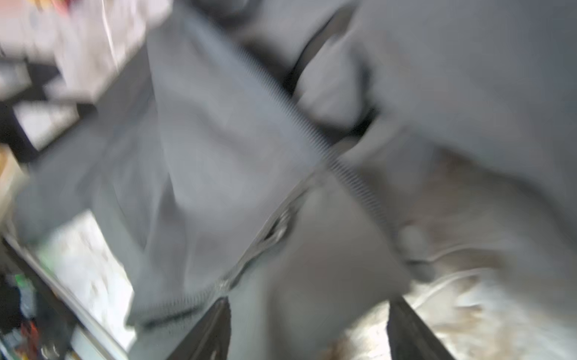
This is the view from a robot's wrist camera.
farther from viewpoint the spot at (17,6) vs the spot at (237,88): spot at (17,6)
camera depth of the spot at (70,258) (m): 0.341
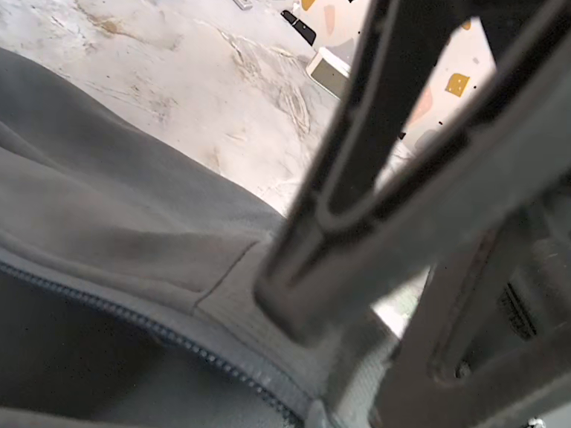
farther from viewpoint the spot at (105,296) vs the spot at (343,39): spot at (343,39)
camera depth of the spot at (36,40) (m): 0.351
